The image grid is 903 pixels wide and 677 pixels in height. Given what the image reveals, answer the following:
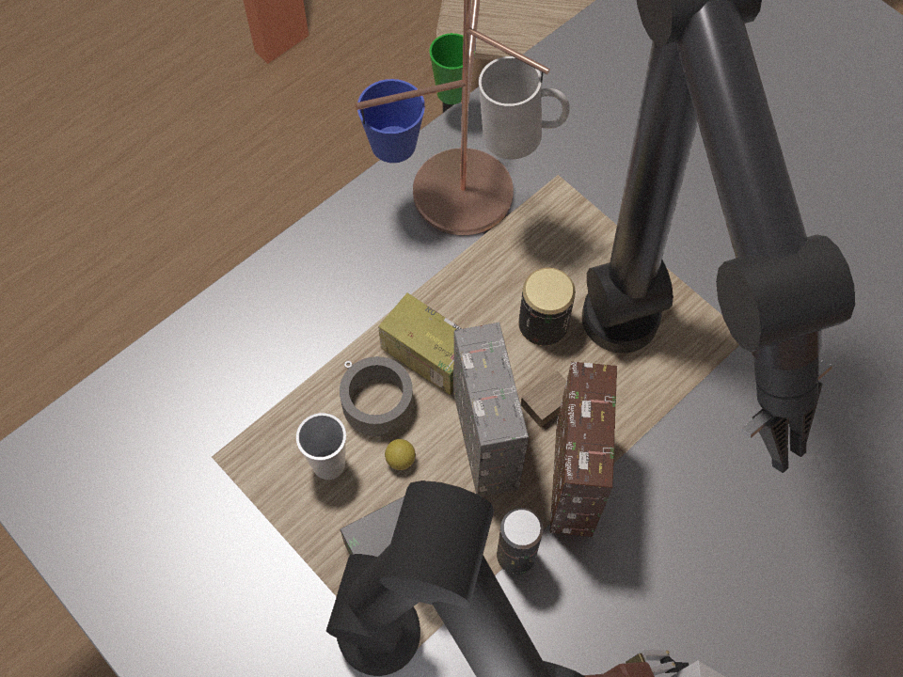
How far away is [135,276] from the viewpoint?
101.08 inches

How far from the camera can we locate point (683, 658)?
1.465 m

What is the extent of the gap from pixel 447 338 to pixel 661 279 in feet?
1.011

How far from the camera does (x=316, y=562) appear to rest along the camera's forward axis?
1516 millimetres

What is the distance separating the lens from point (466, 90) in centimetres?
153.9

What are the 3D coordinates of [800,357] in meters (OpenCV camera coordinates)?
(0.331, 0.018, 1.069)

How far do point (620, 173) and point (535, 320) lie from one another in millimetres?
347

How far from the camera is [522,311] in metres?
1.611

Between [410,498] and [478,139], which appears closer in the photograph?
[410,498]

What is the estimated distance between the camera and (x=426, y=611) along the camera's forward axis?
148.8cm

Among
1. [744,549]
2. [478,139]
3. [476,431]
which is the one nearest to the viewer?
[476,431]

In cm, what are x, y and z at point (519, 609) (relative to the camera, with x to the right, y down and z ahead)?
(9.0, 35.9, 149.2)

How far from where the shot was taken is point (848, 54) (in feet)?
6.241

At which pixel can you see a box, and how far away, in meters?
(584,448), 1.365 meters

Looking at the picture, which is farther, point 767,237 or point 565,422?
point 565,422

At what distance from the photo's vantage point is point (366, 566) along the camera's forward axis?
1.293 metres

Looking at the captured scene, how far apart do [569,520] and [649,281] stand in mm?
338

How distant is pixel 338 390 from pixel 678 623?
570mm
